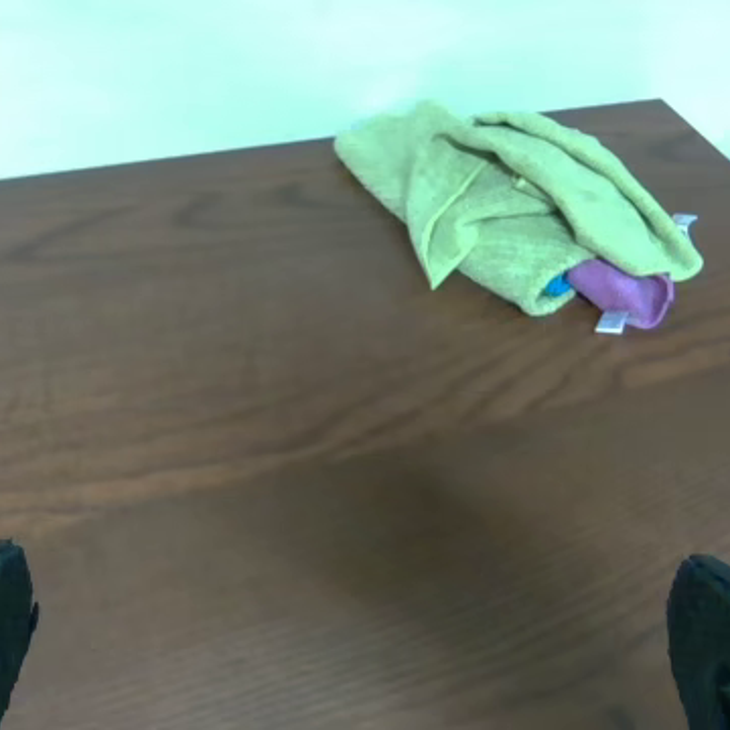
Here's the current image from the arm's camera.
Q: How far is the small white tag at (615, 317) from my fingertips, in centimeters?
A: roughly 44.9cm
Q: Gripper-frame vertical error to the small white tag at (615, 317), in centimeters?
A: 10.2cm down
